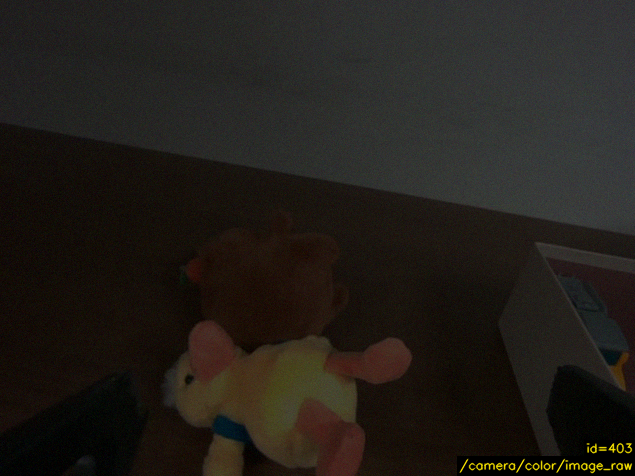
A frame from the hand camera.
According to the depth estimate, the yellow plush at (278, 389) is 22.3 cm from the camera.
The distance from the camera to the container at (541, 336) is 31.3 cm.
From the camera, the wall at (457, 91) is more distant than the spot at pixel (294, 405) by 32.6 cm.
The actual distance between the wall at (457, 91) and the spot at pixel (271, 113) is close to 24.8 cm.
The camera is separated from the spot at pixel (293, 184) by 60.0 cm.
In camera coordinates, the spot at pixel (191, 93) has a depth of 59.4 cm.
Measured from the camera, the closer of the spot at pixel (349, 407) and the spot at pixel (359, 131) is the spot at pixel (349, 407).
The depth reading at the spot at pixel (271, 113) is 59.2 cm.
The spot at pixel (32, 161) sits 55.8 cm from the camera.
